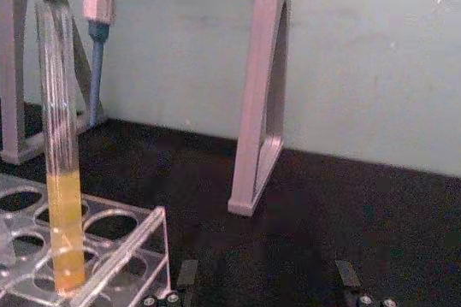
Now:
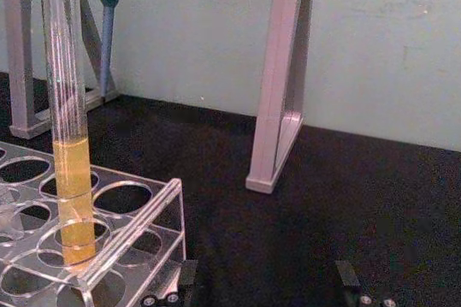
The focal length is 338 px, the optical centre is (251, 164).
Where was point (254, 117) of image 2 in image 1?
[235, 143]
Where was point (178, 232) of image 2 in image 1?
[162, 256]
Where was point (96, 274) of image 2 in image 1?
[87, 298]
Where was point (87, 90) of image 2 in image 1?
[77, 114]
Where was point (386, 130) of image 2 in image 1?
[361, 152]
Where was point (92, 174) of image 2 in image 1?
[83, 203]
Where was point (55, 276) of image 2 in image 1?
[48, 301]
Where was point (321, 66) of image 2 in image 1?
[299, 93]
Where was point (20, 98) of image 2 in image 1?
[10, 126]
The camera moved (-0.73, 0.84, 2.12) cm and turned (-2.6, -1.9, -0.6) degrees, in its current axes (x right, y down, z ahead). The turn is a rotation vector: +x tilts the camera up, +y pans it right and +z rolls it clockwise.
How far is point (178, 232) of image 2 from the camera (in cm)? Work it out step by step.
Match in image 1: (162, 256)
Lens distortion: small
Without the rotation = (162, 256) rotated by (2.6, 1.9, 0.6) degrees = (174, 238)
Shift in y = 238 - 232 = 6 px, too small to triangulate
Depth by eye ≈ 20.7 cm
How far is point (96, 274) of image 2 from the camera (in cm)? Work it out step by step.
Match in image 1: (87, 298)
Lens distortion: small
Without the rotation = (87, 298) rotated by (2.6, 1.9, 0.6) degrees = (102, 277)
Shift in x = 102 - 96 = 6 px, too small to triangulate
Depth by eye ≈ 13.5 cm
